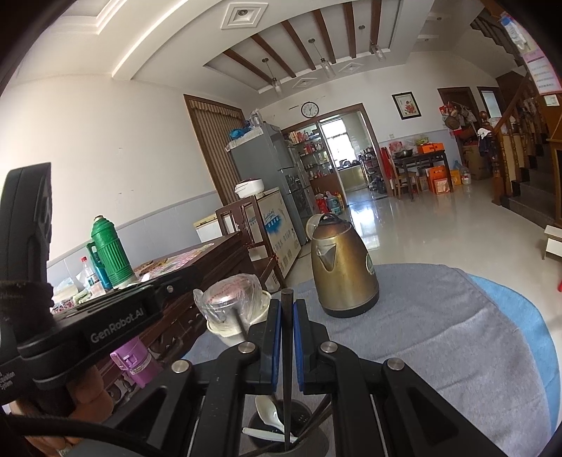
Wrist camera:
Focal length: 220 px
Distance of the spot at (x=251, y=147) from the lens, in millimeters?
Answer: 2711
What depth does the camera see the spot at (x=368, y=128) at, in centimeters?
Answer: 360
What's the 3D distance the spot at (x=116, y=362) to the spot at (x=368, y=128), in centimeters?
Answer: 467
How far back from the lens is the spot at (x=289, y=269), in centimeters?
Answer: 239
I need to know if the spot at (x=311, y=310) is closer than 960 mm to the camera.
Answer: Yes.
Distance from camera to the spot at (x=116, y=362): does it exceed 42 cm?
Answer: No.
